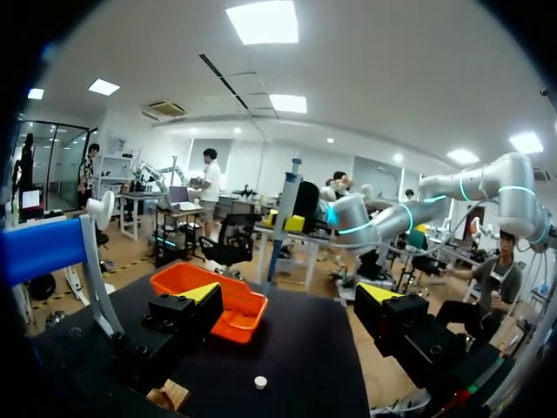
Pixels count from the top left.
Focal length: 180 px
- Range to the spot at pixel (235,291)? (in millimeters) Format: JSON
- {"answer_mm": 472}
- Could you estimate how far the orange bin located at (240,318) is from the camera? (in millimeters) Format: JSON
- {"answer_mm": 437}
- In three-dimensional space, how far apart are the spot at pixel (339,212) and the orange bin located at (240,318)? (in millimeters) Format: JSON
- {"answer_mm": 407}
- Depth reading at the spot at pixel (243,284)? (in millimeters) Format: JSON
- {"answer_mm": 470}
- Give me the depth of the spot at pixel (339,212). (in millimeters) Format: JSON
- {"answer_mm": 519}
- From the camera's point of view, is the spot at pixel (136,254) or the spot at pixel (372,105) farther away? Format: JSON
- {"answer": "spot at pixel (372,105)"}
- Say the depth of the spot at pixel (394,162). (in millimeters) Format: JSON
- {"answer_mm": 4434}
